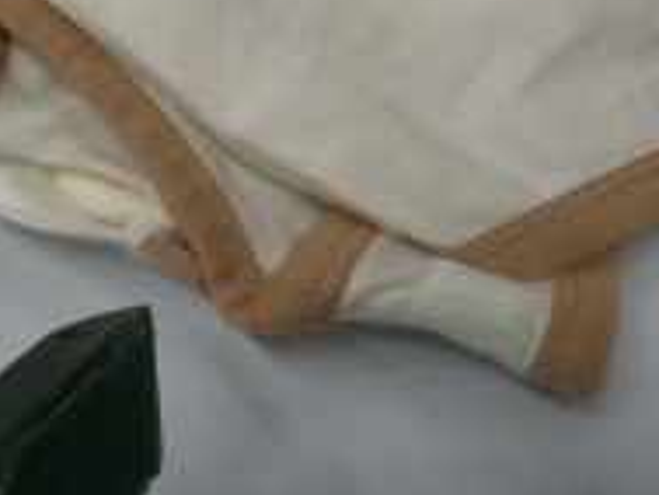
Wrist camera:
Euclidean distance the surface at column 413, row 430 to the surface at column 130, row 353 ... 5.7 centimeters
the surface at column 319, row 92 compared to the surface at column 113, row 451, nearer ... The surface at column 113, row 451
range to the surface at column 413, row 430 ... 12.6 centimeters
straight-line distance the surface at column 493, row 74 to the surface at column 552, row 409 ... 6.2 centimeters
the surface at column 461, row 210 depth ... 13.1 centimeters
